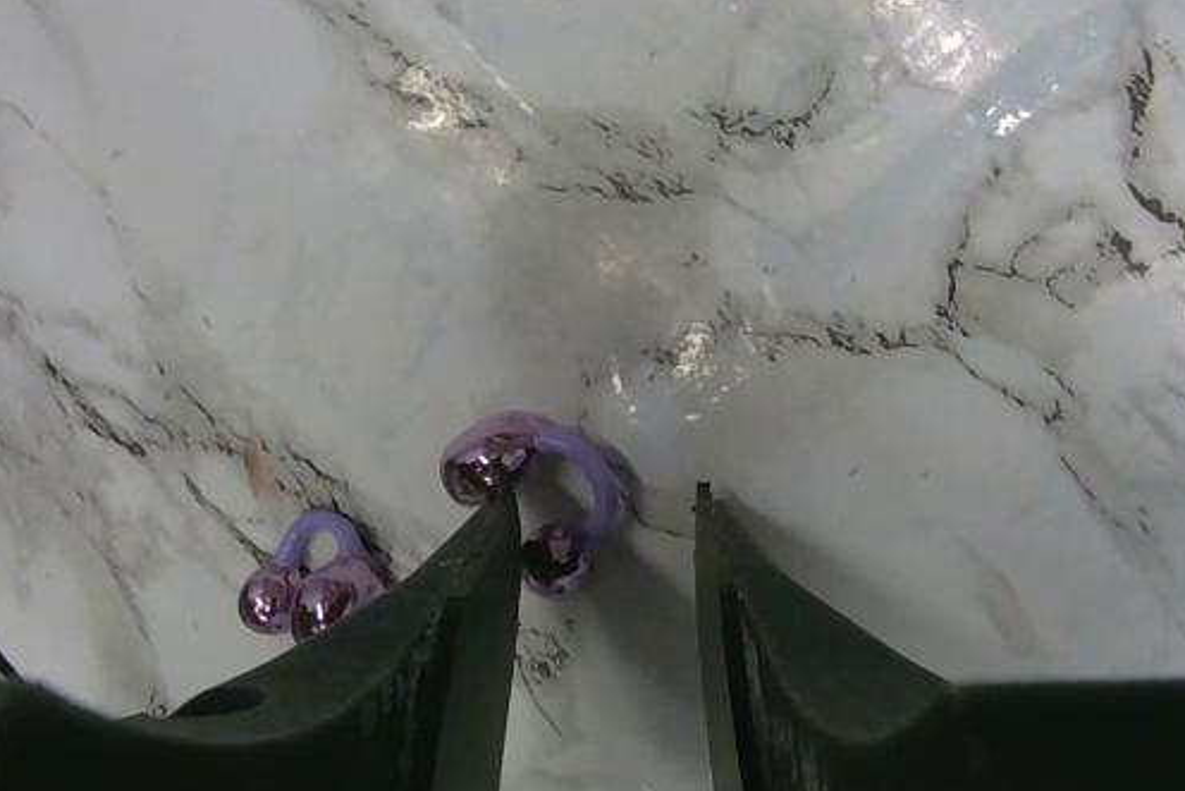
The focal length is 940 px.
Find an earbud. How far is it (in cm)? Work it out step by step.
Pixel: (285, 598)
Edges: (241, 619), (362, 541)
Size in the image = sqrt((362 - 241)^2 + (619 - 541)^2) = 144 px
Actual size ≈ 2.8 cm
Distance = focal length * actual size / size in the image = 940 * 2.8 / 144 = 18.3 cm
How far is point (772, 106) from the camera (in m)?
0.138
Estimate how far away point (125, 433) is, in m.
0.189
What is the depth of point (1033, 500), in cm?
13.7
